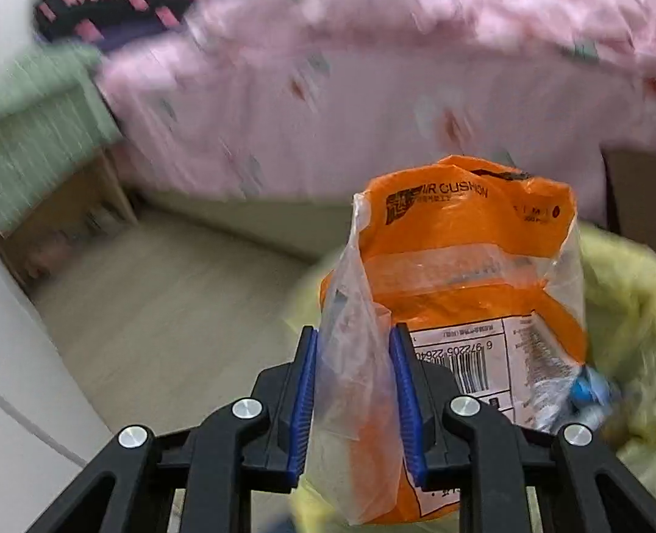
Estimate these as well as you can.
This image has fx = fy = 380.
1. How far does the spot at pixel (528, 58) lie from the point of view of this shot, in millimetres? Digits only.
385
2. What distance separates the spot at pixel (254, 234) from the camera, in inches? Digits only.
42.5
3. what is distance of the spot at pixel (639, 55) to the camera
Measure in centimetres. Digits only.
28.7
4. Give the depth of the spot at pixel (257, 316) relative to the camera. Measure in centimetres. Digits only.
92.8
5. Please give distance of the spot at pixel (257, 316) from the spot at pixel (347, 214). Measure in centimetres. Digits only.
35.1
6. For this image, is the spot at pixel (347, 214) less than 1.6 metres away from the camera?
Yes.
